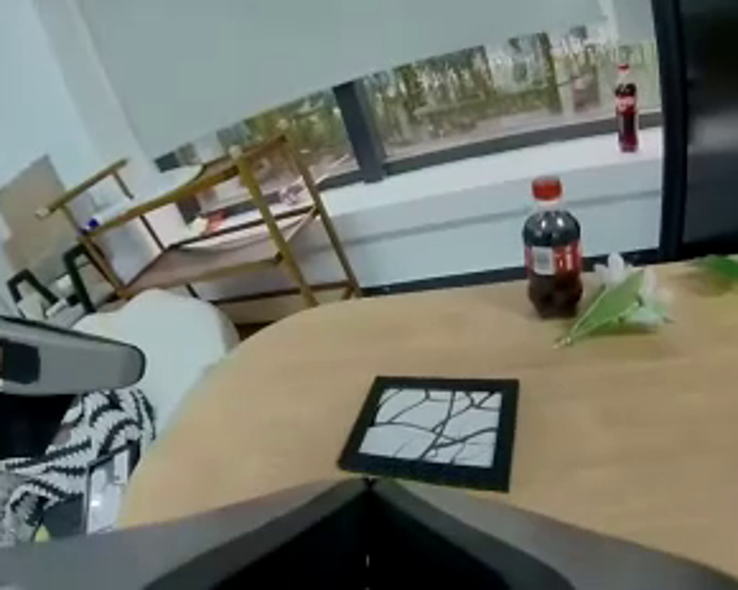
<question>Please tell me whether the spot at column 573, row 487 or the spot at column 240, row 314 is farther from the camera.
(A) the spot at column 240, row 314 (B) the spot at column 573, row 487</question>
<answer>(A) the spot at column 240, row 314</answer>
<question>Which is the far one, the spot at column 685, row 395 or the spot at column 209, row 403?
(A) the spot at column 685, row 395 (B) the spot at column 209, row 403</question>
<answer>(B) the spot at column 209, row 403</answer>
<question>closer one? the spot at column 225, row 532 / the spot at column 479, row 390
(A) the spot at column 225, row 532 (B) the spot at column 479, row 390</question>
<answer>(A) the spot at column 225, row 532</answer>
<question>From the spot at column 573, row 487, how far is the spot at column 225, row 532?
(A) 0.277 m (B) 0.560 m</question>
<answer>(A) 0.277 m</answer>
<question>How far apart are the spot at column 479, row 390 and the spot at column 209, row 403 in real space, point to point?
(A) 0.073 m (B) 0.158 m (C) 0.747 m (D) 0.344 m</question>
<answer>(D) 0.344 m</answer>
<question>Is the spot at column 21, row 237 at less than 0.6 m from the camera?
(A) Yes (B) No</question>
<answer>(B) No</answer>
